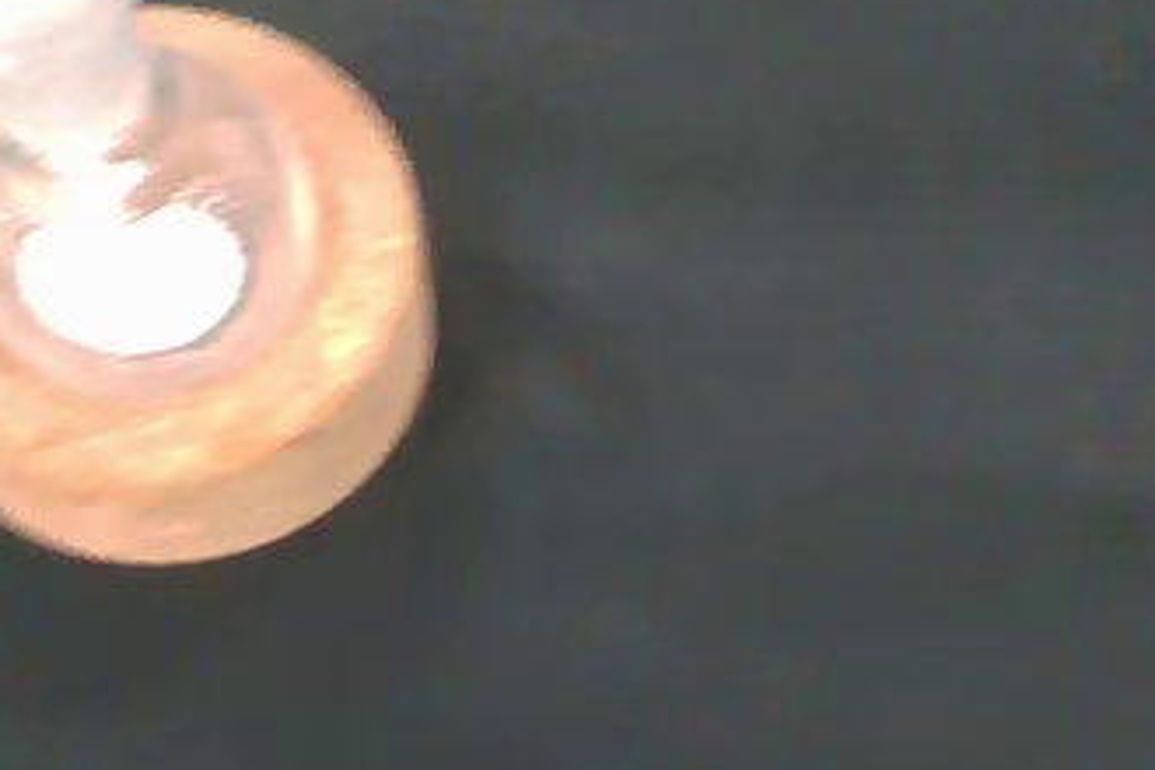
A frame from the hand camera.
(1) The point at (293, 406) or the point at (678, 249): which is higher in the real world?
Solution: the point at (293, 406)
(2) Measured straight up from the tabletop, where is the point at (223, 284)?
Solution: 0.029 m
